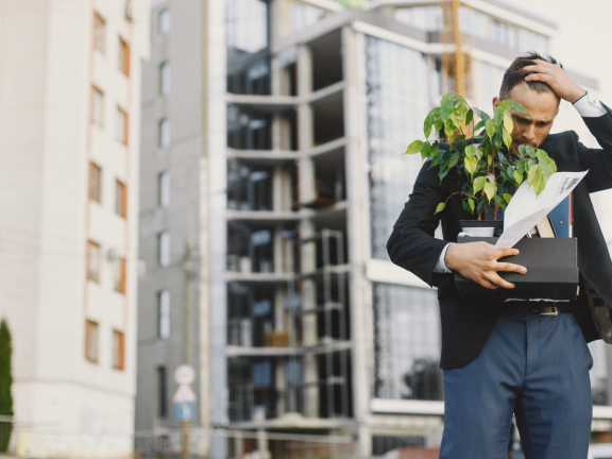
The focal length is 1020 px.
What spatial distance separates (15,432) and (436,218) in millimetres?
24382

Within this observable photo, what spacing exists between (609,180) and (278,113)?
189ft

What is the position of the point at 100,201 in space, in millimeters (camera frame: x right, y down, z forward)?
(-7246, -993, 36211)

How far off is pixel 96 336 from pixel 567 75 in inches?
1309

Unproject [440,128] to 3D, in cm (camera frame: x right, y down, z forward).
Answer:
(41, -31, 310)

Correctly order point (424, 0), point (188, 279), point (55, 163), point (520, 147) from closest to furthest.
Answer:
point (520, 147), point (55, 163), point (188, 279), point (424, 0)

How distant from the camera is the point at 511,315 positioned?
299cm

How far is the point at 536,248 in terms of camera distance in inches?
110

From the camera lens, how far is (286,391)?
183 feet

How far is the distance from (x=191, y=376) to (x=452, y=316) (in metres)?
23.8

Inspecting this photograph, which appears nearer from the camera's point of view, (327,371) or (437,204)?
(437,204)

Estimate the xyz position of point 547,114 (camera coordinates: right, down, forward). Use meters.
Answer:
(0.73, -0.35, 3.09)

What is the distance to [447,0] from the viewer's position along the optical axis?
64930mm

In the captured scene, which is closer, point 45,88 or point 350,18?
point 45,88

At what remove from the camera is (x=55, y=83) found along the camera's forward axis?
33.9m

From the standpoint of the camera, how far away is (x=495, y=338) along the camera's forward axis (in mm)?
2976

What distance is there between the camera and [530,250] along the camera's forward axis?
9.20 ft

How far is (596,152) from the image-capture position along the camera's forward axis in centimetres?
330

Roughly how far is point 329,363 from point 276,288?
20.6ft

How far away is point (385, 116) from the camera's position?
55.0 m

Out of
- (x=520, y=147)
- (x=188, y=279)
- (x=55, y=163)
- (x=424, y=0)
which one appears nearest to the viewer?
(x=520, y=147)

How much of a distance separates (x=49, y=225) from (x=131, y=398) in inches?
324
